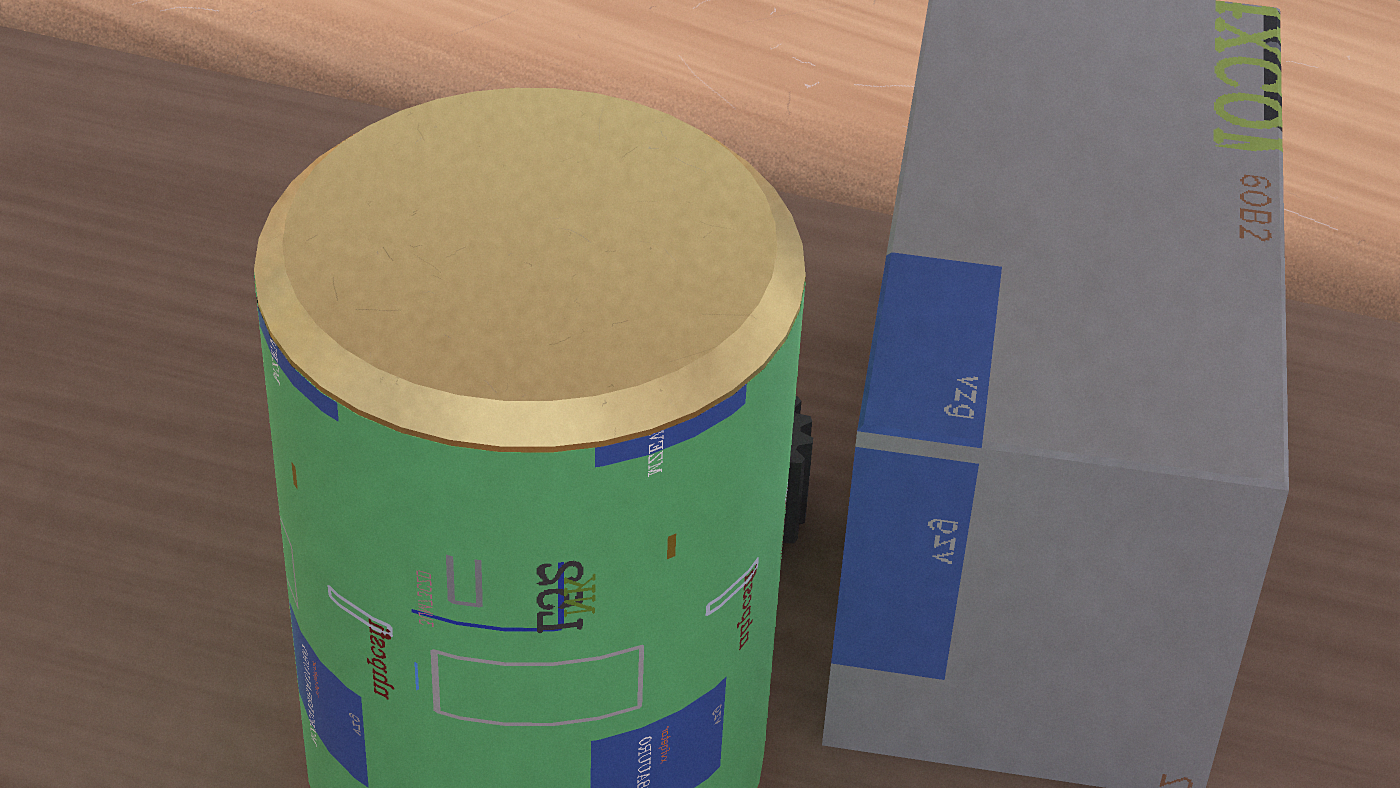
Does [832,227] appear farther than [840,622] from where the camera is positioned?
Yes

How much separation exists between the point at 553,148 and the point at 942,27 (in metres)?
0.114

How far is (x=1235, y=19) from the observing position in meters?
0.445

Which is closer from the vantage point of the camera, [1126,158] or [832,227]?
[1126,158]

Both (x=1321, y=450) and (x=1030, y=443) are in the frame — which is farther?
(x=1321, y=450)

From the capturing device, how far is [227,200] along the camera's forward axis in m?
0.513

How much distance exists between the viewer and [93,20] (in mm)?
575

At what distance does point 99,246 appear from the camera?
501 mm

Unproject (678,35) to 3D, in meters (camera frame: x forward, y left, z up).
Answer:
(0.579, 0.005, 0.083)

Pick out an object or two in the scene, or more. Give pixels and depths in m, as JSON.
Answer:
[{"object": "box", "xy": [1071, 395], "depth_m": 0.371}]

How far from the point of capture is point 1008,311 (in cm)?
38.5

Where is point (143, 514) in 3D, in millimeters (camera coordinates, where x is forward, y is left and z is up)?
(447, 99, -21)

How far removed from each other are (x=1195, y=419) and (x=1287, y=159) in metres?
0.201

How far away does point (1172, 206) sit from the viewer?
40.5cm

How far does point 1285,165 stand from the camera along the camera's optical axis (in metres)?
0.552

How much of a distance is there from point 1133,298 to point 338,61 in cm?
24.0

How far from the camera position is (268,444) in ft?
1.515

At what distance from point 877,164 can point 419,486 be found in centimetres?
24.7
